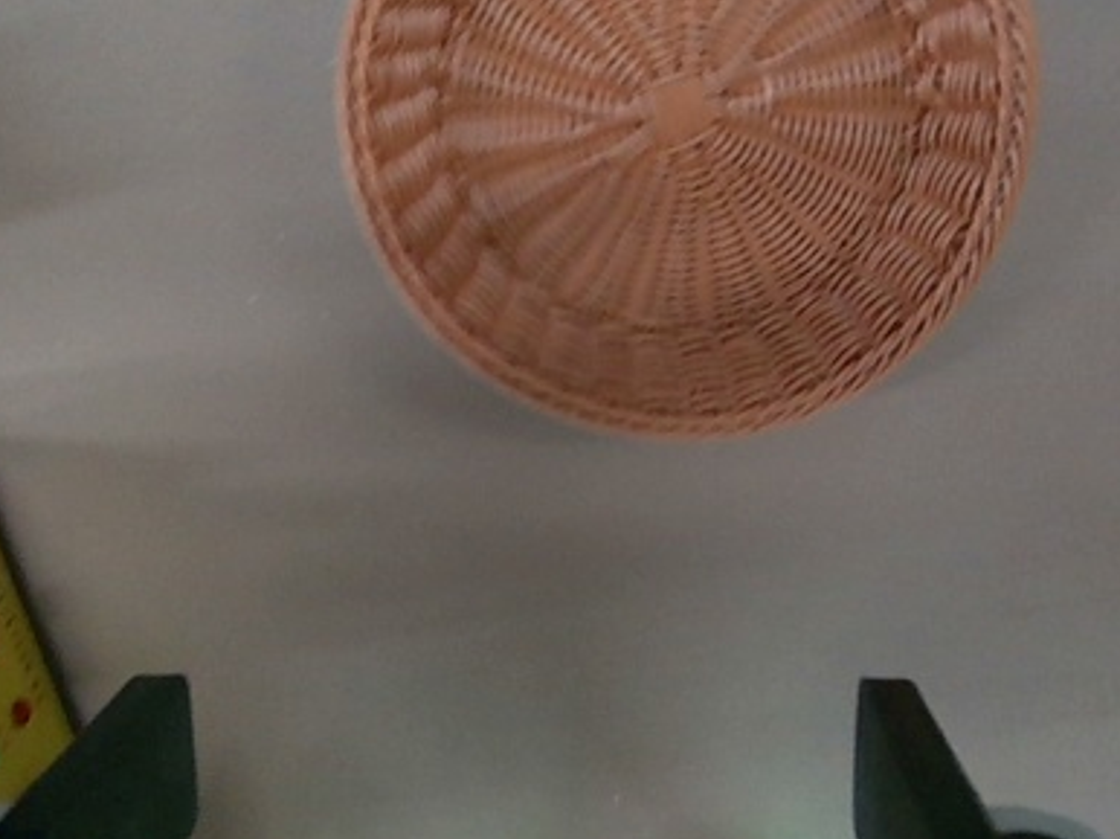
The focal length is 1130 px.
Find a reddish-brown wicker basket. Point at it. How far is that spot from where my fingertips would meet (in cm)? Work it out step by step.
Where the fingertips would meet: at (533, 695), depth ≈ 16.3 cm
Reddish-brown wicker basket: at (689, 65), depth ≈ 50.6 cm
Forward = object depth - fingertip depth = 50.6 - 16.3 = 34.3 cm
Right of the fingertips ≈ 4.4 cm
Down from the fingertips ≈ -17.3 cm
Distance = sqrt(forward^2 + right^2 + down^2) = sqrt(34.3^2 + 4.4^2 + (-17.3)^2) = 38.7 cm
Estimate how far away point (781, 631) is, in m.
0.62
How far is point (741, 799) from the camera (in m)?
0.66
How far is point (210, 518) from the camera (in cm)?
60.0
